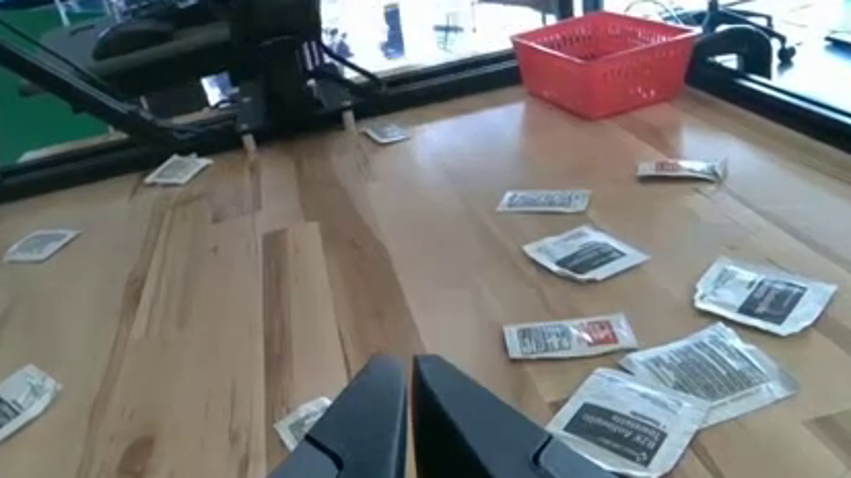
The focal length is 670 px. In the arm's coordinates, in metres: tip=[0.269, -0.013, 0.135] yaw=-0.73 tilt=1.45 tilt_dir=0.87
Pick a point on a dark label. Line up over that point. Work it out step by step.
Dark label: pixel (606, 427)
Going straight down, the gripper lands: below the picture
Gap right in the picture ~ 0.068 m
Gap up in the picture ~ 0.131 m
Picture right, in the arm's axes = (cos(yaw), sin(yaw)) = (cos(-0.73), sin(-0.73)) = (0.745, -0.667)
Picture up, in the arm's axes = (-sin(yaw), cos(yaw)) = (0.667, 0.745)
Move = gap right * picture right + gap up * picture up = 0.068 * (0.745, -0.667) + 0.131 * (0.667, 0.745) = (0.138, 0.052) m
Target = tip + move = (0.269, -0.013) + (0.138, 0.052) = (0.407, 0.039) m
Distance to move = sqrt(0.138**2 + 0.052**2) = 0.147 m
Already lined up (within 0.02 m)? 0.147 >= 0.02, so no
